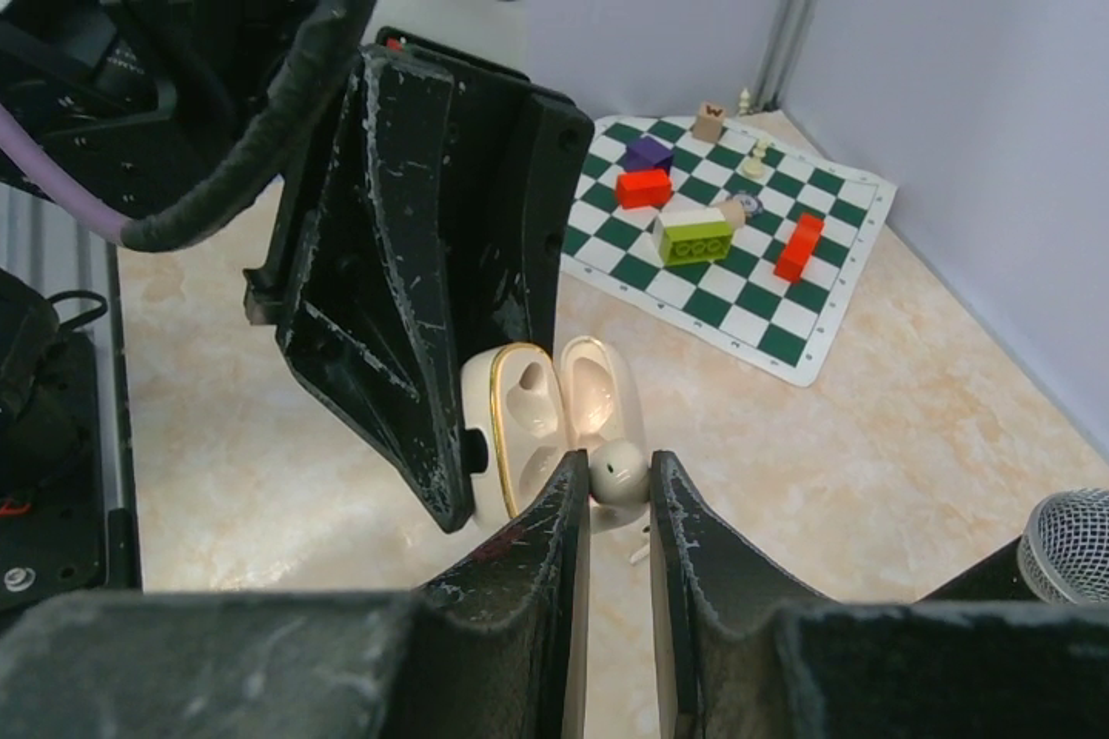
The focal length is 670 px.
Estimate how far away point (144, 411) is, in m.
0.456
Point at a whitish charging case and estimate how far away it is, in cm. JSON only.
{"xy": [539, 416], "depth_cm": 17.8}
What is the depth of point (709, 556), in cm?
8.7
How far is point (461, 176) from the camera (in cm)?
20.0
